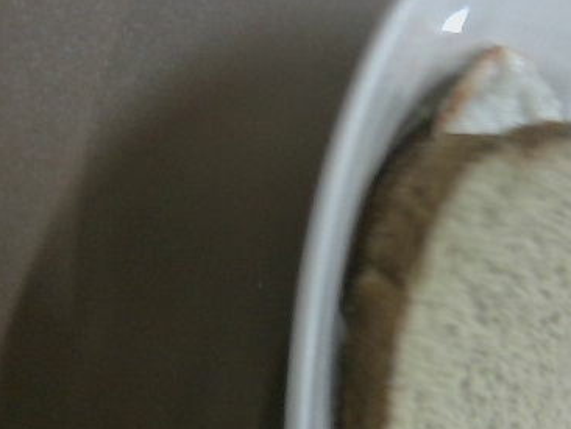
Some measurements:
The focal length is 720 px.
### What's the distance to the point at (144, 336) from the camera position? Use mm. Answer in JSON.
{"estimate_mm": 147}

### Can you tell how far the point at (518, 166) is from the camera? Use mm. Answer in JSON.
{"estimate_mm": 157}

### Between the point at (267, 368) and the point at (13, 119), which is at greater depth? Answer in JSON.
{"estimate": "point at (267, 368)"}

